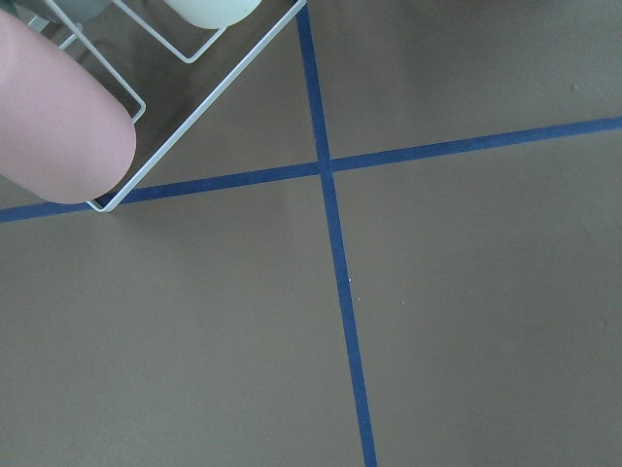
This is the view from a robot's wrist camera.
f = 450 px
> I want to know how far point column 512, row 408 is from the camera. Report lengths in mm.
366
> Work out how far point column 25, row 344 is from the camera's viewpoint. Report lengths in mm.
345
> how far apart point column 28, row 99 and point column 490, row 63
Report lengths in mm.
314
> How far off is point column 610, row 56 from point column 319, row 362 (mm)?
334
> Estimate the true distance between point column 497, row 124 and point column 512, row 408. Report lengths in mm.
228
> Does point column 610, row 56 lie beyond 600 mm of the camera?
No
> How far off is point column 319, row 362 from whoever took this picture (mm)?
357
> Determine whether point column 28, row 99 or point column 490, row 63 is closer to the camera.
point column 28, row 99
